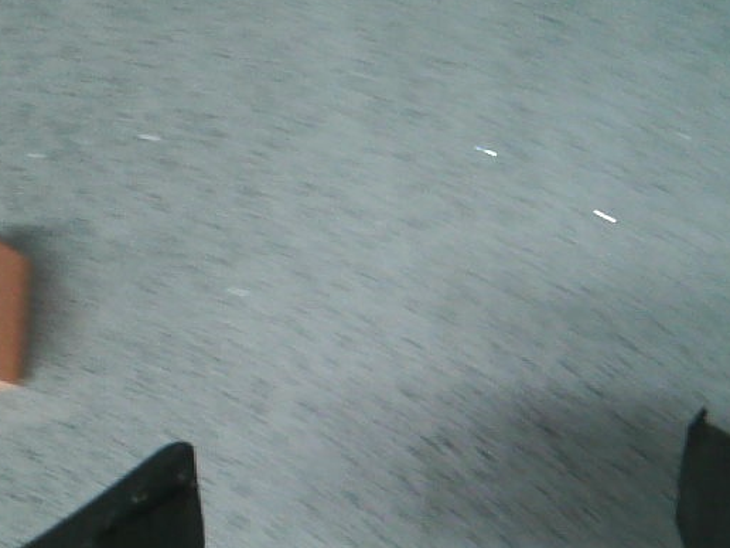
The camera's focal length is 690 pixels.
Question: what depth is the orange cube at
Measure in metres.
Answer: 0.292

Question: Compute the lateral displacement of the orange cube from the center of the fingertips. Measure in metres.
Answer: 0.181 left

